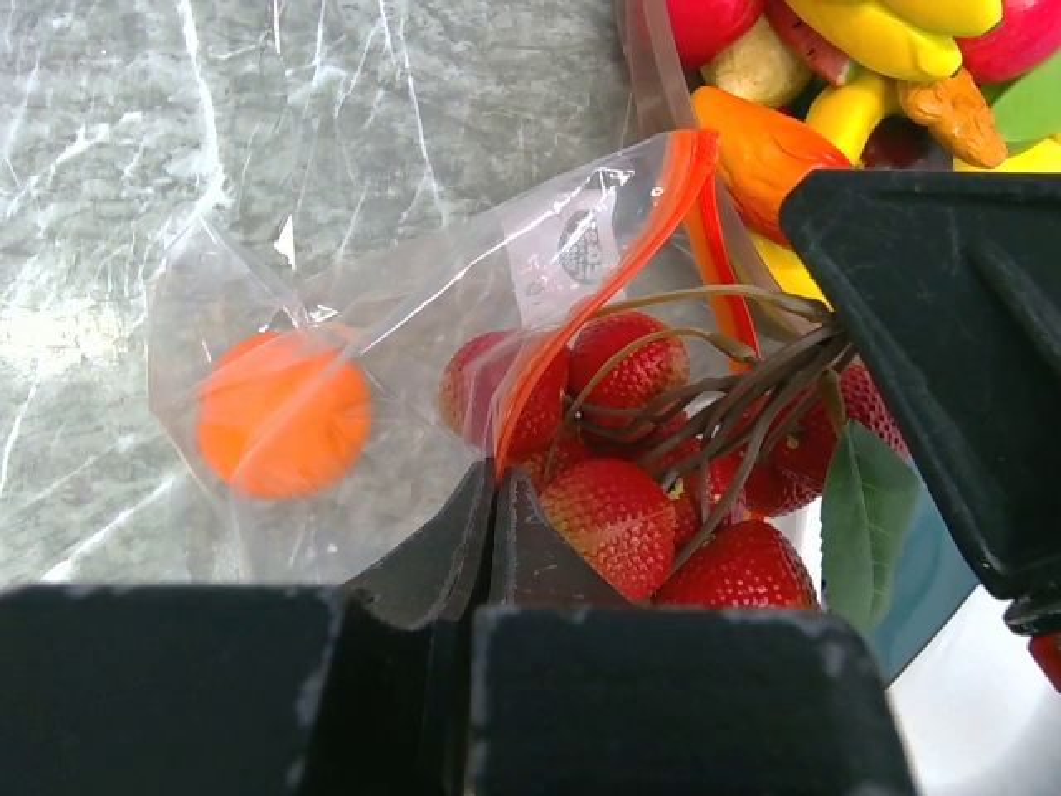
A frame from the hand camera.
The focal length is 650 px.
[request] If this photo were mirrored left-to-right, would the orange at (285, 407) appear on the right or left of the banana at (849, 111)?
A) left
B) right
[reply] B
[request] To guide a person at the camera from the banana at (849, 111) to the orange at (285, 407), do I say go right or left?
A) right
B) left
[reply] B
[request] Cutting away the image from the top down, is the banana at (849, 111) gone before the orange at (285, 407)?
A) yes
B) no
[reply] A
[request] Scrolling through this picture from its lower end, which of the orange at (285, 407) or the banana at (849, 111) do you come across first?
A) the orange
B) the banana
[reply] A
